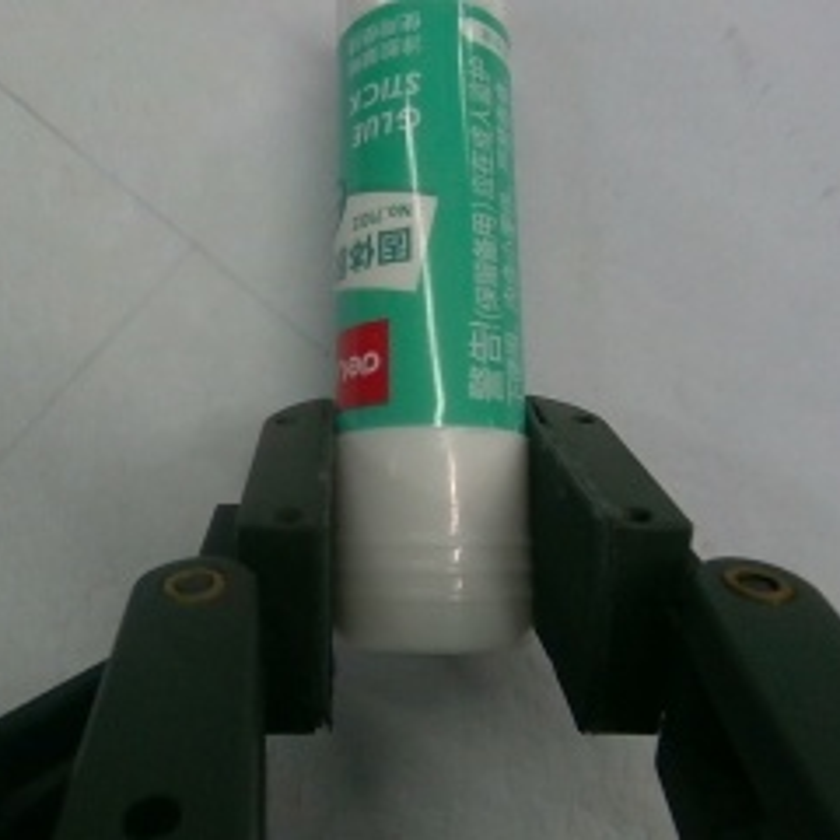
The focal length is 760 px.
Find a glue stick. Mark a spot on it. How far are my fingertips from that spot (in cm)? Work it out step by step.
Where the fingertips would meet: pixel (419, 463), depth ≈ 11.2 cm
Glue stick: pixel (428, 383), depth ≈ 8.6 cm
Forward = object depth - fingertip depth = 8.6 - 11.2 = -2.6 cm
Right of the fingertips ≈ -0.1 cm
Down from the fingertips ≈ -1.1 cm
Distance = sqrt(forward^2 + right^2 + down^2) = sqrt((-2.6)^2 + (-0.1)^2 + (-1.1)^2) = 2.8 cm
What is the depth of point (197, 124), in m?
0.127
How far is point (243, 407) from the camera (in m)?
0.118
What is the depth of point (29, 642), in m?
0.113
